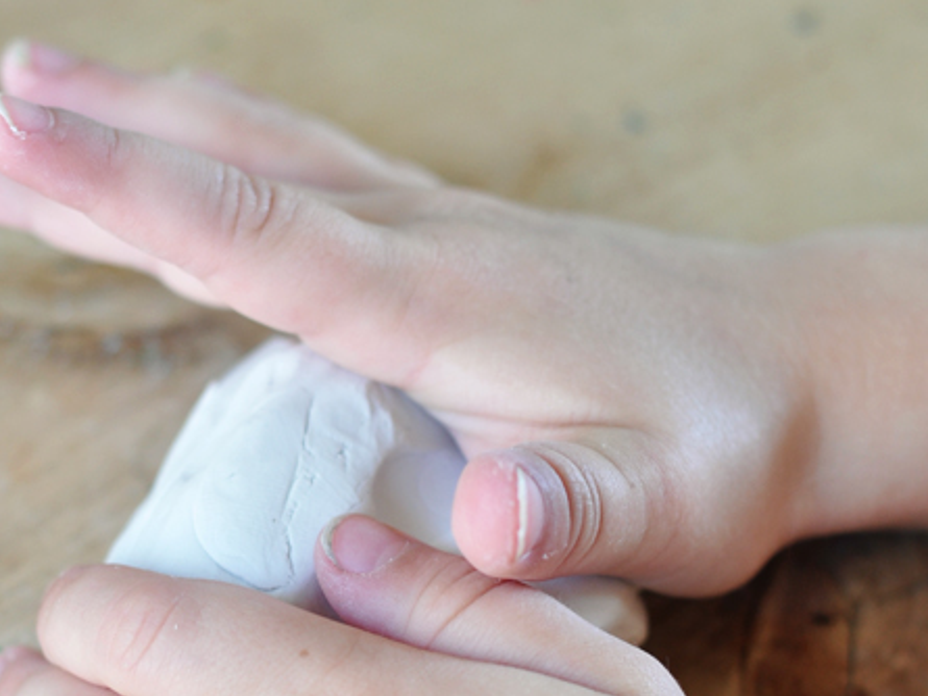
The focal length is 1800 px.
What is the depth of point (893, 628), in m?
0.278
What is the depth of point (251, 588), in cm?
24.5
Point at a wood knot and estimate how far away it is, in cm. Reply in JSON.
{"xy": [853, 636], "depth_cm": 27.7}
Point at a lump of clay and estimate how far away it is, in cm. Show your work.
Position in the image: (311, 480)
Edges: (165, 459), (632, 588)
Size in the image = sqrt((632 - 165)**2 + (588 - 459)**2) = 484 px
True size ~ 6.8 cm
Distance from the camera = focal length * true size / size in the image = 1800 * 6.8 / 484 = 25.3 cm
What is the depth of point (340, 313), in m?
0.253
